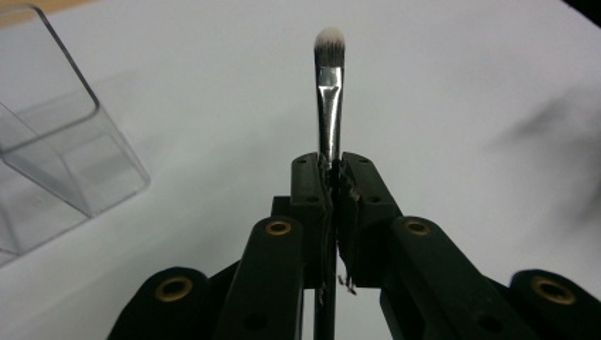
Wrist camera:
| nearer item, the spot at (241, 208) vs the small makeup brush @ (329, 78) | the small makeup brush @ (329, 78) |
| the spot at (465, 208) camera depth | 25 cm |
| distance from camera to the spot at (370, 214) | 8 cm |
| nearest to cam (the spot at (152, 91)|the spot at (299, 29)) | the spot at (152, 91) |
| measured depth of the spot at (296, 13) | 31 cm |
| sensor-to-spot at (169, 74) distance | 26 cm |
